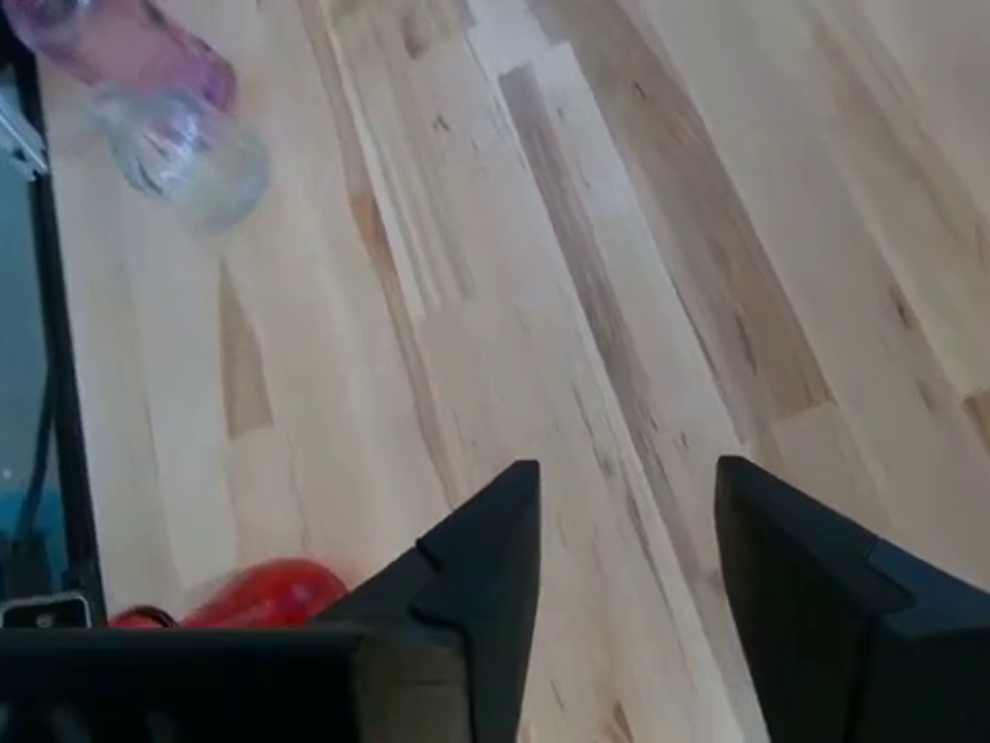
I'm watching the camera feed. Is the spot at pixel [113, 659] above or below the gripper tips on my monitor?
Below
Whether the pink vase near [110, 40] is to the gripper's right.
No
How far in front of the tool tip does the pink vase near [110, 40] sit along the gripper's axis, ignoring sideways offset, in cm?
30.2 centimetres
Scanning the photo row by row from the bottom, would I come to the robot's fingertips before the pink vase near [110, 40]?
Yes
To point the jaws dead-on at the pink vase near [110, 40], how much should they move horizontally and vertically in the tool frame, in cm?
Left: 25.8 centimetres; up: 9.9 centimetres
